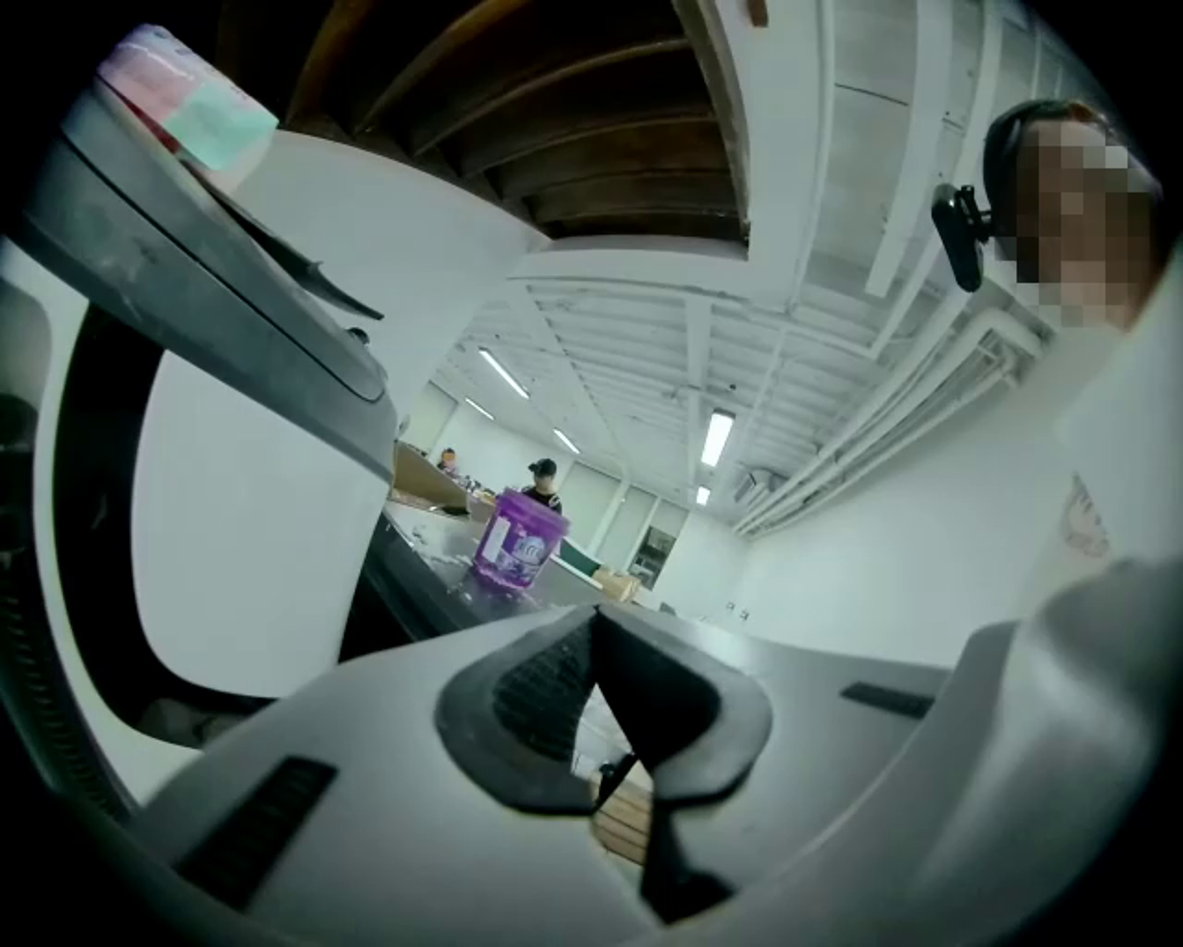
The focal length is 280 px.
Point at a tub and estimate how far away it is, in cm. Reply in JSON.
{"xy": [518, 539], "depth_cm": 49.9}
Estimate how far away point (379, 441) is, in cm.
19.8
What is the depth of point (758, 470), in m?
3.207
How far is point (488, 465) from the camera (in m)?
4.907
